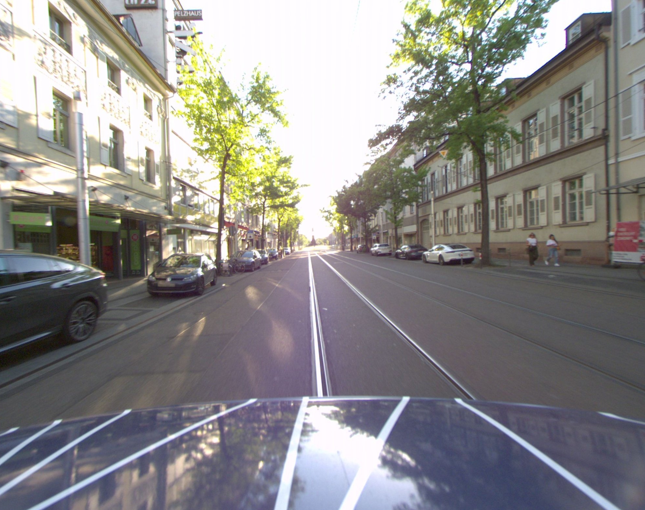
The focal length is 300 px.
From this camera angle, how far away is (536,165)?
18.8 m

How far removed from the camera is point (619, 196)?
13338mm

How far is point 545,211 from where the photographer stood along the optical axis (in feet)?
59.7

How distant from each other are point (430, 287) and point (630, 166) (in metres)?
10.9

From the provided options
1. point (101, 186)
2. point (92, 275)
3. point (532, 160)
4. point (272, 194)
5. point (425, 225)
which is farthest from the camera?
point (425, 225)

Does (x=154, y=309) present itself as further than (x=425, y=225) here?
No

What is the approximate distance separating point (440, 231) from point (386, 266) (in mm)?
14004

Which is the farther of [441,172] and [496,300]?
[441,172]

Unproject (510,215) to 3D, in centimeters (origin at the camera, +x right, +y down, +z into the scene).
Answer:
(1290, -273, 2119)

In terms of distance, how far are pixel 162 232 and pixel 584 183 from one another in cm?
2314

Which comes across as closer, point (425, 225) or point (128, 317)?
point (128, 317)

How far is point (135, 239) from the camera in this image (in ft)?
50.9

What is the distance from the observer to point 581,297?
349 inches

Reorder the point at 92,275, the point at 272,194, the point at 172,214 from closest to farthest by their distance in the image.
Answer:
the point at 92,275, the point at 172,214, the point at 272,194

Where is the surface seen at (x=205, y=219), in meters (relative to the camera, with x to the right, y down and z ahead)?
(-10.26, -3.04, 25.06)

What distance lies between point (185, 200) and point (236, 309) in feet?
52.7

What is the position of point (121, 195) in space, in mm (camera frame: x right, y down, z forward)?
(-9624, -2834, 13576)

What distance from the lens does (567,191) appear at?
16.9m

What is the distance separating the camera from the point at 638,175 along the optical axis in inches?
522

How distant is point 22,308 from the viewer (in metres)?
4.11

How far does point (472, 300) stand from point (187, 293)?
8.81 m

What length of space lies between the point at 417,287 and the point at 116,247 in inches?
540

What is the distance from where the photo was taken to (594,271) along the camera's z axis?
13.9m
